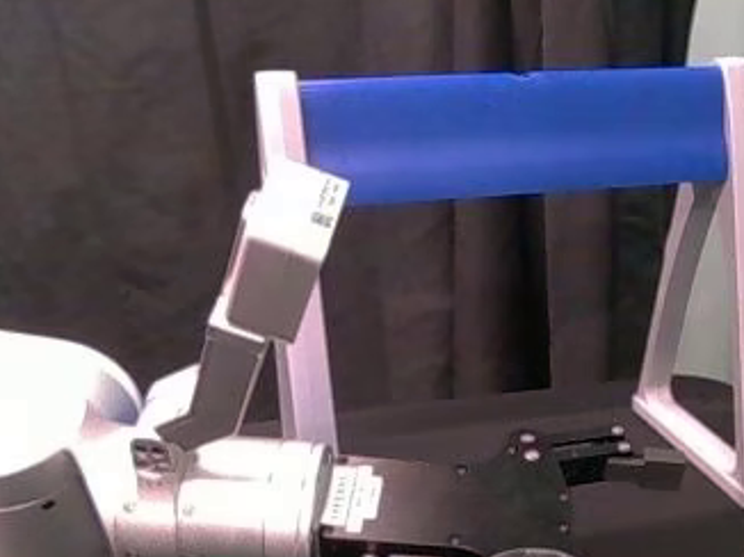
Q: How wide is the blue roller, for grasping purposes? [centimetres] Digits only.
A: 6.7
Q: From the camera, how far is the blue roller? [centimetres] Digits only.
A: 50.1
